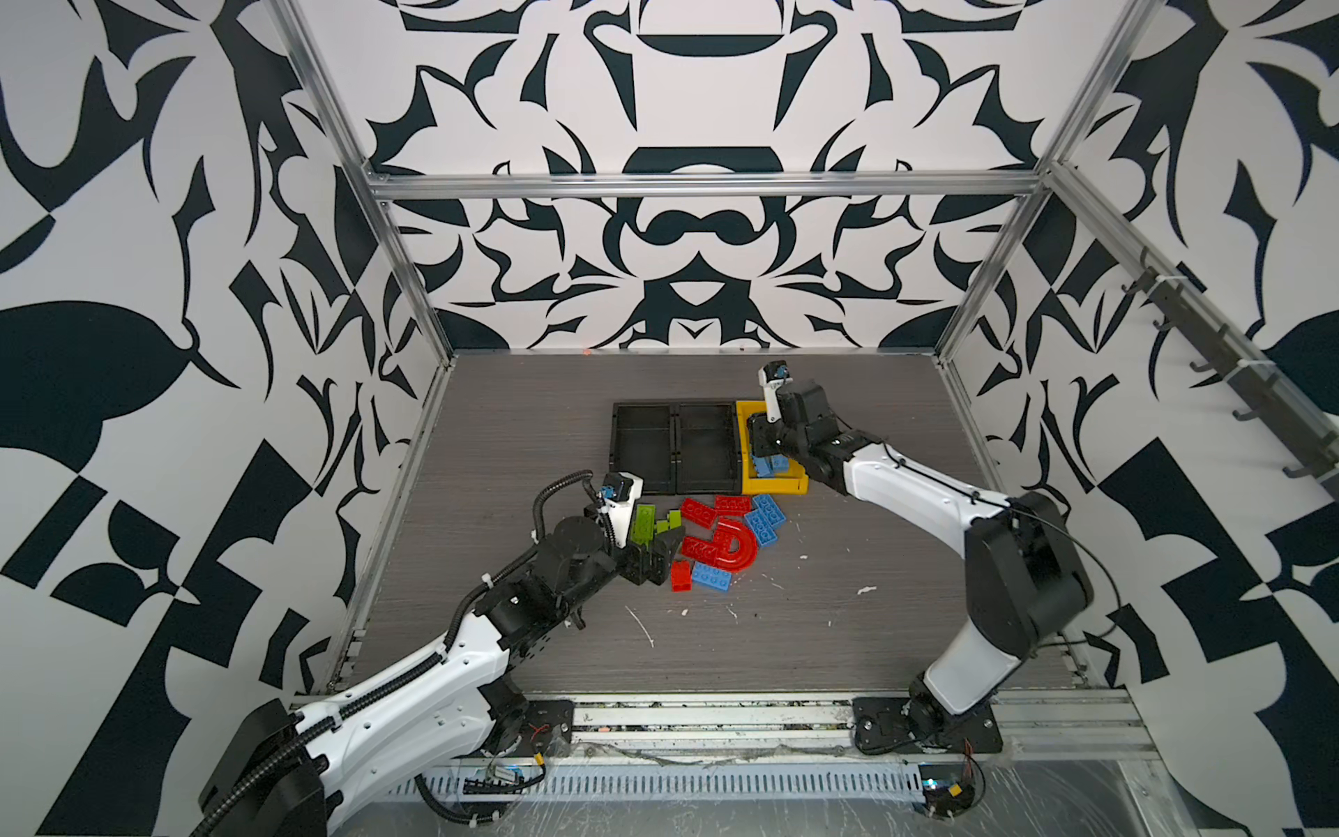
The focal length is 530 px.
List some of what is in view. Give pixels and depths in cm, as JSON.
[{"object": "red lego brick", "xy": [692, 510], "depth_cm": 95.7}]
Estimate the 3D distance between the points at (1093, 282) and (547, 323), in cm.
103.9
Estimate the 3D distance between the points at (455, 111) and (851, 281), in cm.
83.2
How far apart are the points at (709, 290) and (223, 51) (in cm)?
84.0
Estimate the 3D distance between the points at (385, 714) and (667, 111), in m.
0.90
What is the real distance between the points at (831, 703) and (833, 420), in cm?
43.1
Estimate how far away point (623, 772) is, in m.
0.72
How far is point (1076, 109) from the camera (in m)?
0.85
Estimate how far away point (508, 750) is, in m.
0.72
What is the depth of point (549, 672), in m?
0.81
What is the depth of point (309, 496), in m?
0.83
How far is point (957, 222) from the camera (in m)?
1.03
